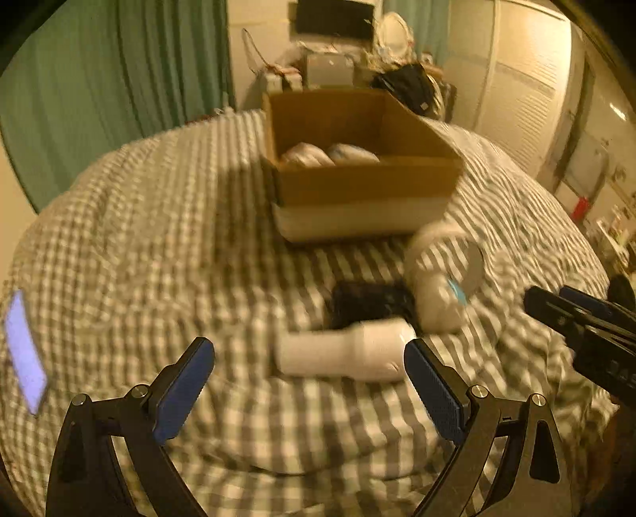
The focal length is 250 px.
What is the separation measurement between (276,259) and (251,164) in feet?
0.654

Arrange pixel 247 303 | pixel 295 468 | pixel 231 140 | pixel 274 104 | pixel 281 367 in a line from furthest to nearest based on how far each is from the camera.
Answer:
pixel 231 140, pixel 274 104, pixel 247 303, pixel 281 367, pixel 295 468

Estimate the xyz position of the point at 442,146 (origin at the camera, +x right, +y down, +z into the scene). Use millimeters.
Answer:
(144, -132, 209)

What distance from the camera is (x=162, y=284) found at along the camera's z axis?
0.766 feet

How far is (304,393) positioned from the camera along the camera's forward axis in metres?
0.156

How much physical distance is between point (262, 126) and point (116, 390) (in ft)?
1.629

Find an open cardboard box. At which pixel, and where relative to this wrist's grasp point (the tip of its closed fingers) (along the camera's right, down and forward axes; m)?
(358, 175), offset (0.040, -0.110, 0.051)

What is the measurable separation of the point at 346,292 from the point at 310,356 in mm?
62

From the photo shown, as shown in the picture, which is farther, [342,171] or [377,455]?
[342,171]

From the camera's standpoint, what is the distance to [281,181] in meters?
0.179

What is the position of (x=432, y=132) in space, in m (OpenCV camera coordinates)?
(0.141, -0.155, 0.218)

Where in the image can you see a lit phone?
[24, 354]

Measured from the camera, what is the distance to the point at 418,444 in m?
0.118

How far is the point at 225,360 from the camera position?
177 mm

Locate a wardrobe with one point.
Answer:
(517, 100)

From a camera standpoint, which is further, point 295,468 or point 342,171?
point 342,171

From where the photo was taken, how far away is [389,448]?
0.391ft

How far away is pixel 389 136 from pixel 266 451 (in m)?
0.399

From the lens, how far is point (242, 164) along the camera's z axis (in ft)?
1.166

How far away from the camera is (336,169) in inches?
6.90

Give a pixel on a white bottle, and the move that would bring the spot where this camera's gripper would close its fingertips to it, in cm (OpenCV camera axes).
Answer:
[342, 354], offset (2.3, 2.1, 2.5)
